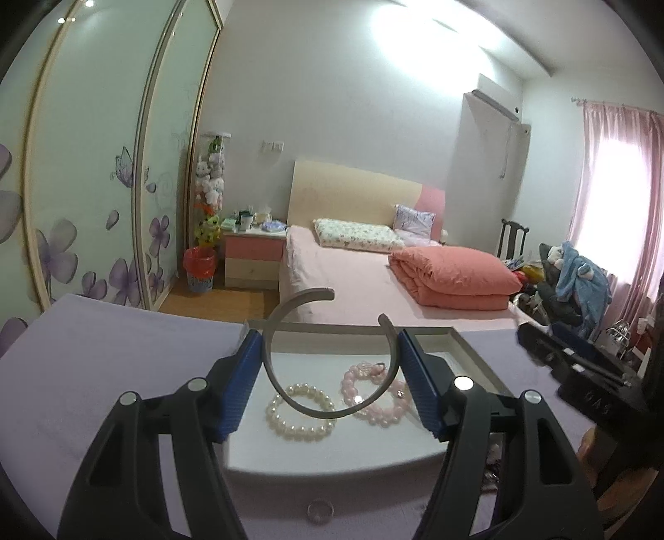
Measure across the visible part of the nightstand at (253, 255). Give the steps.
Real size ≈ 46.8 cm
Opposite edges: (251, 288), (255, 227)
Size in the image = √((255 − 251)² + (288 − 227)²) = 61 px
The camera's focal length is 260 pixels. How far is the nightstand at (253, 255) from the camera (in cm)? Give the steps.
Distance from the camera = focal length × real size / size in the image = 260 × 46.8 / 61 = 199.5 cm
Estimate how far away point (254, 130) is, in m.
1.780
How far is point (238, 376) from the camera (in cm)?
8.0
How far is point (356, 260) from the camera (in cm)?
161.1
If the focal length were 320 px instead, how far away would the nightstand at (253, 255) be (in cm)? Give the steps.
Distance from the camera = focal length × real size / size in the image = 320 × 46.8 / 61 = 245.5 cm
